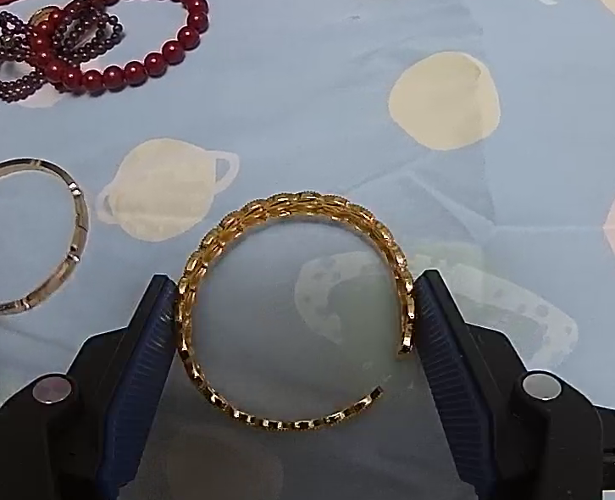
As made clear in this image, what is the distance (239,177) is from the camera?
152 millimetres

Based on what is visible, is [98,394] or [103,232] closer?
[98,394]

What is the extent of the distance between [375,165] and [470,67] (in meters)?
0.047

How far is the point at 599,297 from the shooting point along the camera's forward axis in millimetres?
127

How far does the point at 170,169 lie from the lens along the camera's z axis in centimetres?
15.5

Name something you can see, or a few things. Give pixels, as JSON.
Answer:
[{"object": "thin gold bangle", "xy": [80, 214]}, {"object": "gold chain cuff", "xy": [293, 205]}]

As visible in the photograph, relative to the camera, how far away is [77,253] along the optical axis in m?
0.149

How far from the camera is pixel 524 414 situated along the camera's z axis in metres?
0.077

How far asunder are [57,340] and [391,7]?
0.503 feet

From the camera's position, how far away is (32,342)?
141mm

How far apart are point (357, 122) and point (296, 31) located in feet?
0.143

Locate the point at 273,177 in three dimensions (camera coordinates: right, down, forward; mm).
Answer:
(-10, -21, 151)

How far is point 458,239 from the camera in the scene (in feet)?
0.453

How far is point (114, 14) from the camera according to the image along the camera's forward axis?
182mm

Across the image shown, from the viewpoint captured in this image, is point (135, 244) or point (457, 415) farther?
point (135, 244)

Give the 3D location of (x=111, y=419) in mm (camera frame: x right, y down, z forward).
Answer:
(-30, 28, 76)

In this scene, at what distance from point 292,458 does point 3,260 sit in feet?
0.355

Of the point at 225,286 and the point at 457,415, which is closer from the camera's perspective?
the point at 457,415
